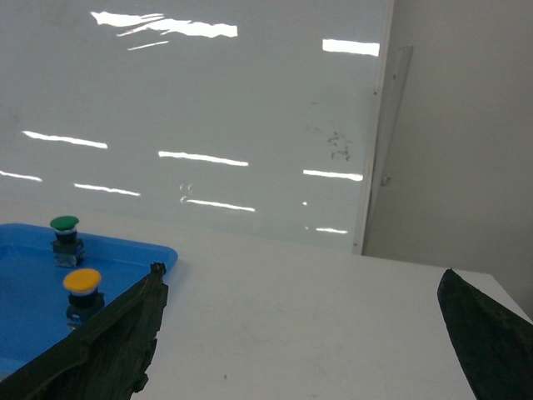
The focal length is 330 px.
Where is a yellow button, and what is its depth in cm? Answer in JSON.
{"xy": [82, 281], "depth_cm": 37.8}
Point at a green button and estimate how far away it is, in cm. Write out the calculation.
Location: (65, 222)
Edges: (50, 223), (77, 223)
Span in the image = 77 - 50 = 27 px
Actual span ≈ 3.8 cm
Distance = focal length × actual span / span in the image = 330 × 3.8 / 27 = 46.4 cm
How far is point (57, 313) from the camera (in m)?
0.428
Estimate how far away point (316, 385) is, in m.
0.379
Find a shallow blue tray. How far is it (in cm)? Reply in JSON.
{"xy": [27, 250], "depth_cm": 54.8}
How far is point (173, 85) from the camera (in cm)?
70.2
